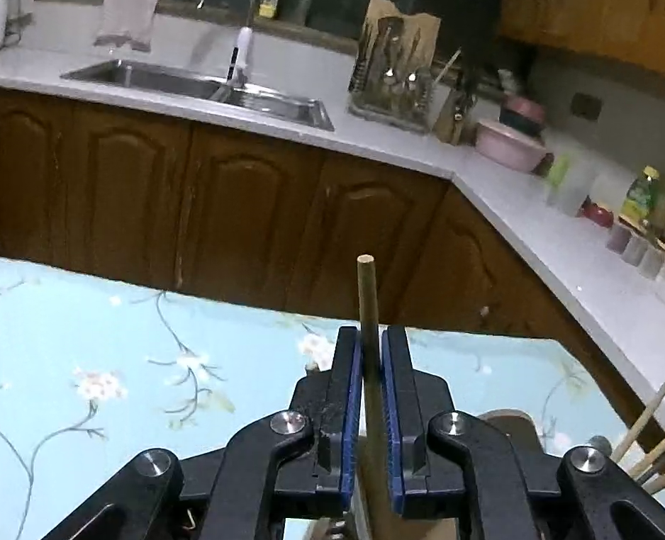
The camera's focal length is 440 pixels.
range to the spot at pixel column 648, row 307: 0.701 meters
the spot at pixel column 325, row 142 distance to camera: 1.099 meters
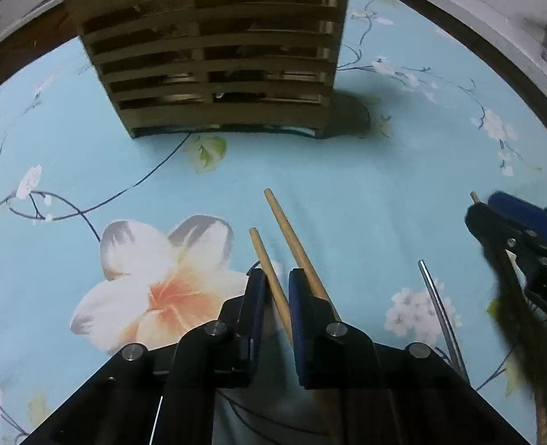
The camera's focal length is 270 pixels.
range to the spot at pixel column 254, row 390: 0.105 meters
the spot at pixel column 97, row 292 distance to camera: 0.123 meters
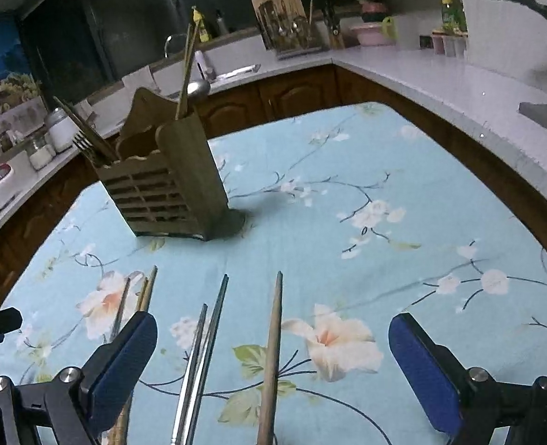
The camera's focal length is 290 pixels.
range to the spot at pixel column 205, row 55: 1.526 meters
the spot at pixel column 126, row 88 distance to camera: 1.634 meters
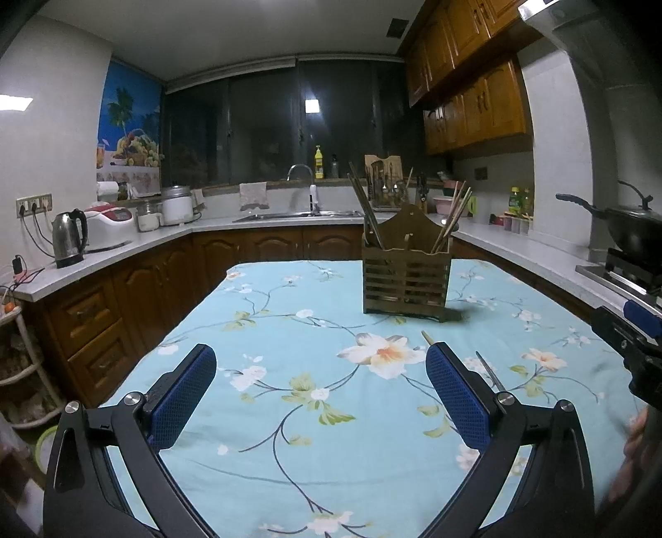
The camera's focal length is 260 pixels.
range to the spot at pixel column 229, row 219: 1.755 meters
the spot at pixel column 181, row 236 distance to camera: 1.364 meters
